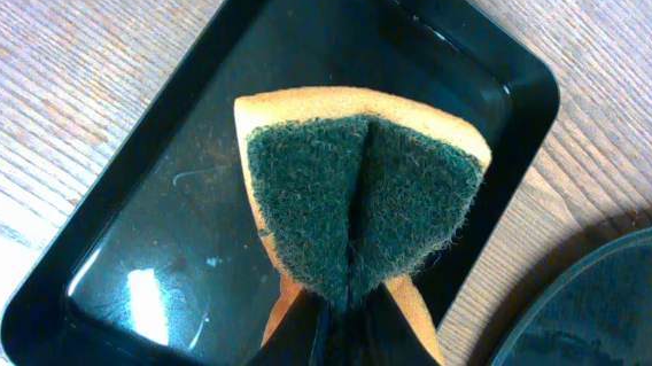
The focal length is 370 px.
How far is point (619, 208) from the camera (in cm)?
28.1
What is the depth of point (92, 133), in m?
0.20
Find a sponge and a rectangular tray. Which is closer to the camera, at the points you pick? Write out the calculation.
Sponge: pixel (366, 164), depth: about 7.6 cm
Rectangular tray: pixel (149, 289), depth: about 20.7 cm
Compare the depths: 7.6 < 20.7
Answer: sponge
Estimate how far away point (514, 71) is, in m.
0.24
